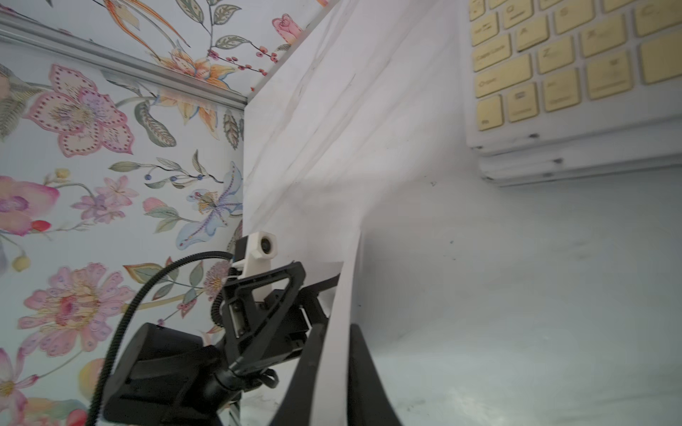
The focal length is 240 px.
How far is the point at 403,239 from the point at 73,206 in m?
0.612

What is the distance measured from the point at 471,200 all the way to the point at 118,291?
2.136ft

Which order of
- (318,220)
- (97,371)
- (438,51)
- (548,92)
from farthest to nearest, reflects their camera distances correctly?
(97,371) > (318,220) > (438,51) > (548,92)

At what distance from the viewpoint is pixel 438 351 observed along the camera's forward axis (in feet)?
0.703

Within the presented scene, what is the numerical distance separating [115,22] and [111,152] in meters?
0.229

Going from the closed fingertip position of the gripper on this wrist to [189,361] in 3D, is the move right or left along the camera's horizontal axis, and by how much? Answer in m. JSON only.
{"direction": "left", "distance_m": 0.137}

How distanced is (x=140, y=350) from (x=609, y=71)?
36.8 cm

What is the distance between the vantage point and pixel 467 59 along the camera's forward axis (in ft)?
0.544

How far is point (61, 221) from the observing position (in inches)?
17.57

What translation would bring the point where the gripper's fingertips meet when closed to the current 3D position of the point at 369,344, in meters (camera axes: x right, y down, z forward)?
(0.041, 0.100, 0.178)

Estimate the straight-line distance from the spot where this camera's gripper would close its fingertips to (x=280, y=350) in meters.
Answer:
0.144

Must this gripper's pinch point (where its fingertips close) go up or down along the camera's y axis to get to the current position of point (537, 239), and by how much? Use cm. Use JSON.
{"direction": "up", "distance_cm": 2.8}

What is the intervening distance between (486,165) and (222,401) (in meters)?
0.314

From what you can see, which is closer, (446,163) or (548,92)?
(548,92)

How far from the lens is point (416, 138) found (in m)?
0.242

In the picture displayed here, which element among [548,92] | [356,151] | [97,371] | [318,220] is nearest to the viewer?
[548,92]

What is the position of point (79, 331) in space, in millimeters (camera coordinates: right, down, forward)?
(-478, 223, 449)

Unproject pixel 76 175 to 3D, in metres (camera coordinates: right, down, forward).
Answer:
(-0.501, -0.052, 0.464)

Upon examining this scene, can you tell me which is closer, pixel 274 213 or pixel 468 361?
pixel 468 361

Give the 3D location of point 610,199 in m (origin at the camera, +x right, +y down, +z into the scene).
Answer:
(0.167, -0.003, 0.144)

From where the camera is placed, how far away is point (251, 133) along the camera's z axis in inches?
22.76

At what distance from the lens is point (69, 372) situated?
0.436m

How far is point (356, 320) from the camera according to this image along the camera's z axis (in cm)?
29.1

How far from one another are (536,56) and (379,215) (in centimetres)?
17.5

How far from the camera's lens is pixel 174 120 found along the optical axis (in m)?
0.580

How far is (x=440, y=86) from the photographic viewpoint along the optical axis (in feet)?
0.733

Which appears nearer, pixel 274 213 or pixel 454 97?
pixel 454 97
